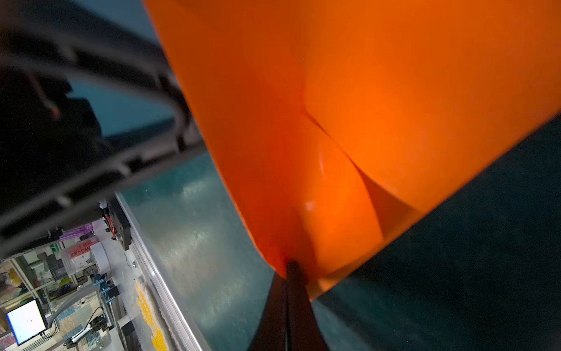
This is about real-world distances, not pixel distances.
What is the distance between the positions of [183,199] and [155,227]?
0.340 feet

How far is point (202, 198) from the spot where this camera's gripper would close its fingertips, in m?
0.077

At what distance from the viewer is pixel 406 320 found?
0.067m

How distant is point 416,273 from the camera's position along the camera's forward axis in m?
0.062

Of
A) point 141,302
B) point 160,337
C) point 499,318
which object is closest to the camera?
point 499,318

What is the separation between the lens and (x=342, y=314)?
0.084 metres

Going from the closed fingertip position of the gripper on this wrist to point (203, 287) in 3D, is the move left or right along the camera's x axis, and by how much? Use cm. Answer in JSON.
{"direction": "left", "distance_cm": 7.1}

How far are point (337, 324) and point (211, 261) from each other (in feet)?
0.341

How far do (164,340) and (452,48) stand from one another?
0.457m

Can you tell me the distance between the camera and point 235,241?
0.125 meters

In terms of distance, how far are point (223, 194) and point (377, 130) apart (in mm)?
95

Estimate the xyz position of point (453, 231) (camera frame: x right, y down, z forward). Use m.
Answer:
(0.046, 0.018, 0.053)

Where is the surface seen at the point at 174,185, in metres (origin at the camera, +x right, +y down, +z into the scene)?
(-0.092, 0.018, 0.165)

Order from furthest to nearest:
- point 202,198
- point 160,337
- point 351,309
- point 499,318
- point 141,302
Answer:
point 141,302
point 160,337
point 202,198
point 351,309
point 499,318

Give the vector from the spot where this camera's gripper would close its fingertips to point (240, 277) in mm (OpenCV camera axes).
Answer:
(-28, 21, 37)

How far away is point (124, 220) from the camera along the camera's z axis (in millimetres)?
319

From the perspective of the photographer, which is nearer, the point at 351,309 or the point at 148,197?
the point at 351,309

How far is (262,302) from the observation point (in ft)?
0.399

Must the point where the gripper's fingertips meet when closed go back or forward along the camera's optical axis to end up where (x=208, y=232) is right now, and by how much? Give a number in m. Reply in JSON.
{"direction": "forward", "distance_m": 0.051}

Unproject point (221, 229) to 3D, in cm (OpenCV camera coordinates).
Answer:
(-4.1, 4.2, 13.2)

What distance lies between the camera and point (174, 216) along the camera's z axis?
18.1 cm

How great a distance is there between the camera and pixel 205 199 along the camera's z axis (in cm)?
13.7

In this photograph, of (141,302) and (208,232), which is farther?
(141,302)

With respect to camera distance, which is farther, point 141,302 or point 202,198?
point 141,302

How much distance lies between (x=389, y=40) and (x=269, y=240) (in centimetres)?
8.6

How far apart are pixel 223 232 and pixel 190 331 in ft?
0.648

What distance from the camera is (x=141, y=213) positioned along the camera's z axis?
0.252 metres
